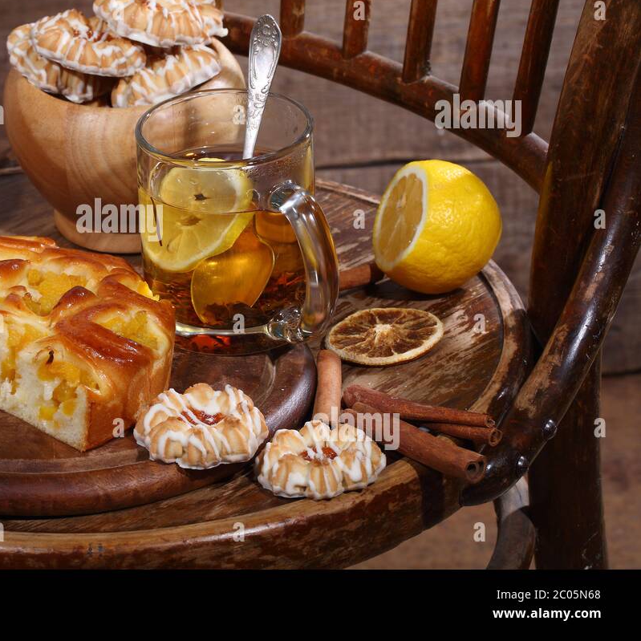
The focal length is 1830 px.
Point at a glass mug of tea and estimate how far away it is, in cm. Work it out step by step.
Position in the image: (233, 223)
Endpoints: (200, 93), (266, 346)
Apparent span = √((266 - 200)² + (346 - 93)²) = 261 px
Real span ≈ 12.4 cm
Depth = focal length · real span / apparent span = 1830 · 12.4 / 261 = 86.9 cm
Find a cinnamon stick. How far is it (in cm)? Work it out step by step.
Position in the image: (415, 408)
Endpoints: (344, 394), (495, 425)
Apparent span = √((495 - 344)² + (425 - 394)²) = 154 px
Real span ≈ 6.9 cm
Depth = focal length · real span / apparent span = 1830 · 6.9 / 154 = 82.0 cm
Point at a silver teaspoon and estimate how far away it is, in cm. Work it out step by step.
Position in the image: (261, 75)
Endpoints: (247, 158), (269, 15)
Apparent span = √((269 - 247)² + (158 - 15)²) = 145 px
Real span ≈ 7.3 cm
Depth = focal length · real span / apparent span = 1830 · 7.3 / 145 = 92.1 cm
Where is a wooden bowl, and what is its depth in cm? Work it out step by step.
Position in the image: (85, 151)
Endpoints: (26, 173), (244, 86)
Apparent span = √((244 - 26)² + (173 - 86)²) = 235 px
Real span ≈ 12.0 cm
Depth = focal length · real span / apparent span = 1830 · 12.0 / 235 = 93.4 cm
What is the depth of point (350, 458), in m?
0.790
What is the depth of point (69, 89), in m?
0.940
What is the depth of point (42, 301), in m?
0.868
